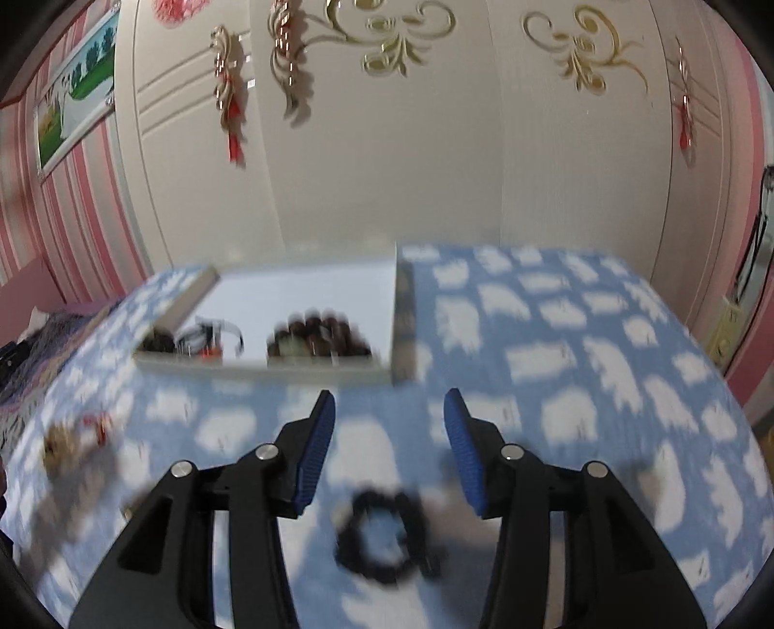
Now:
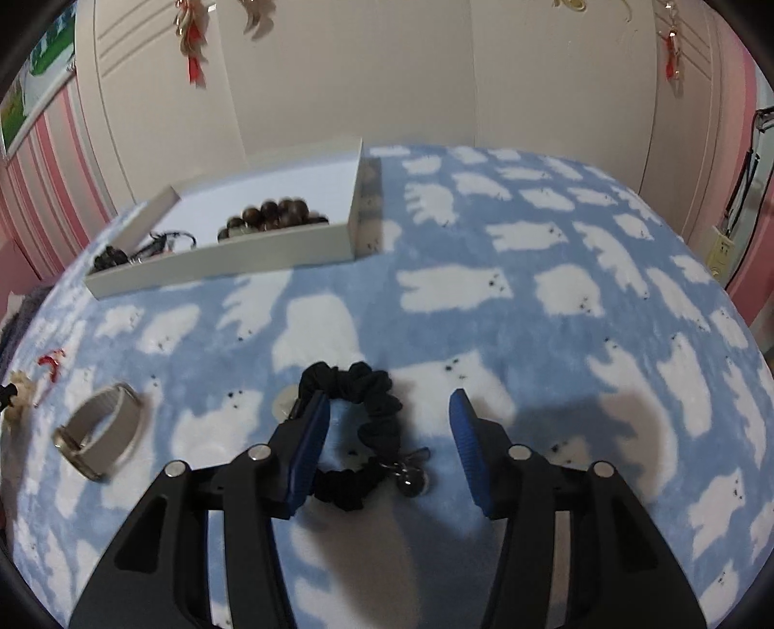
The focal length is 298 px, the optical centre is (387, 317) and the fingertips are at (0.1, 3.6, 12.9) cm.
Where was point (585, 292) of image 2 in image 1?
[584, 415]
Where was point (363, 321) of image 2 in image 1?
[401, 449]
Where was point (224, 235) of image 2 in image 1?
[275, 351]
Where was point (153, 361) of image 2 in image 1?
[213, 457]
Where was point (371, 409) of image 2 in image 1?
[406, 524]
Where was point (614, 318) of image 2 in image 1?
[606, 440]
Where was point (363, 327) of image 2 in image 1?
[401, 454]
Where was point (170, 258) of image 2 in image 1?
[224, 368]
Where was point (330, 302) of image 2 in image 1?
[373, 429]
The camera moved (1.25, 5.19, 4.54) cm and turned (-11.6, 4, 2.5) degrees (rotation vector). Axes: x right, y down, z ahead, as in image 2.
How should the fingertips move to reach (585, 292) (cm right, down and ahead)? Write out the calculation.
Same point in image 1: (584, 415)
Lens distortion: too large to triangulate
Estimated depth ≈ 17.7 cm
Right of the camera ≈ 14.1 cm
Down from the camera ≈ -1.8 cm
Offset = (right, down, depth) - fingertips = (14.1, -1.8, 17.7) - (0.1, 3.6, 12.9) = (14.0, -5.4, 4.8) cm
Would closing now pinch that exact spot? no
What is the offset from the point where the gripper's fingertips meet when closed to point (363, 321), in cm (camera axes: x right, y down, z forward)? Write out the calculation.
Same point in image 1: (401, 449)
Lens distortion: too large to triangulate
Estimated depth ≈ 17.7 cm
Right of the camera = (x - centre x) * depth / focal length = (363 - 387) * 17.7 / 298 = -1.4 cm
Down from the camera = (y - centre y) * depth / focal length = (321 - 317) * 17.7 / 298 = 0.2 cm
Offset = (right, down, depth) - fingertips = (-1.4, 0.2, 17.7) - (0.1, 3.6, 12.9) = (-1.5, -3.4, 4.8) cm
Would closing now pinch that exact spot? no
